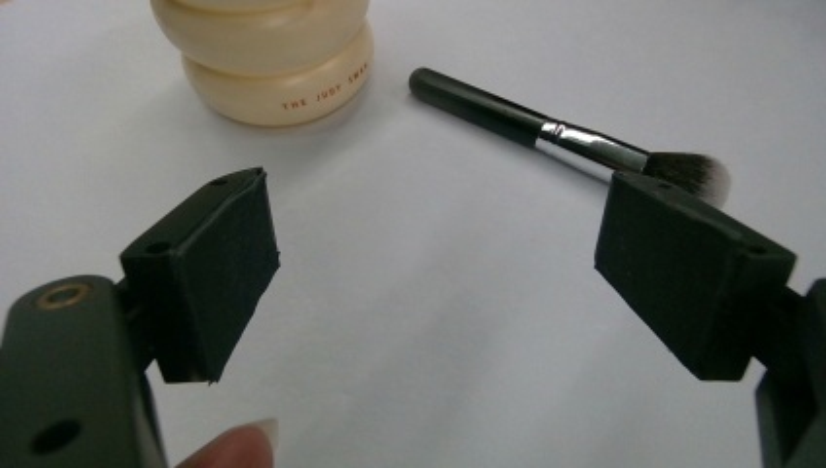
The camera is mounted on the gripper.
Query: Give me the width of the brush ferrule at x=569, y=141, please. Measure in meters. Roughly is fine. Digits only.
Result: 0.02
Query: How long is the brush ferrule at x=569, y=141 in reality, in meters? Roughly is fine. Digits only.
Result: 0.05
